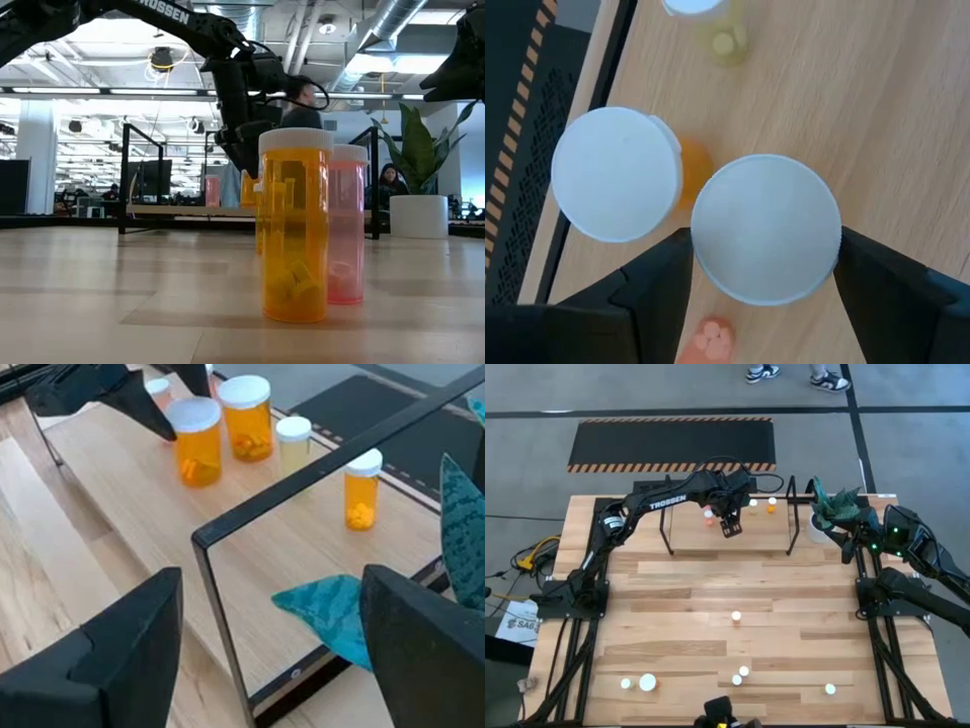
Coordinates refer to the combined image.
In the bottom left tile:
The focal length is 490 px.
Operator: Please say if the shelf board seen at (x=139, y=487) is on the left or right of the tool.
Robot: Left.
